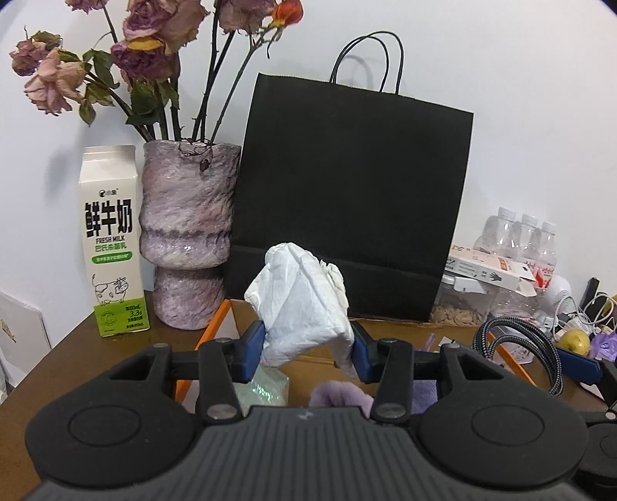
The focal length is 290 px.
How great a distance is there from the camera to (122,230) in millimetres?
277

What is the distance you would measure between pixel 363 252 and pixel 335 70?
0.806 feet

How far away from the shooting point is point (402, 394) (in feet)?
0.218

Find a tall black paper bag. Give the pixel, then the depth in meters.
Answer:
[351,200], 0.304 meters

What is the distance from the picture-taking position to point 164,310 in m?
0.345

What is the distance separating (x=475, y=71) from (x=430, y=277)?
353 millimetres

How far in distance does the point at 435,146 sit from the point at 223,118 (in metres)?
0.294

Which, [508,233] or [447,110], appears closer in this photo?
[447,110]

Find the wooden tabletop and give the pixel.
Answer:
(76, 358)

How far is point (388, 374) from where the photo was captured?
0.077 metres

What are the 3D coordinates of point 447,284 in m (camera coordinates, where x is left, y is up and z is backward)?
(-0.177, -0.035, -0.333)

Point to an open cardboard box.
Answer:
[385,331]

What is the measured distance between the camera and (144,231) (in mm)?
302

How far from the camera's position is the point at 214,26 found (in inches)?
7.57

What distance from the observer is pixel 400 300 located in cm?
33.1

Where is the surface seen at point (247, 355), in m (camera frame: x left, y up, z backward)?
(0.023, -0.038, -0.104)

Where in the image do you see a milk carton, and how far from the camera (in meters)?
(112, 247), 0.274 meters

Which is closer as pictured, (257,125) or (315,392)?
(315,392)

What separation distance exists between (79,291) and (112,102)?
16.87 inches

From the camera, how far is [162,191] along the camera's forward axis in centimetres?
28.2

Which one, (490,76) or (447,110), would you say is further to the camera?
(490,76)
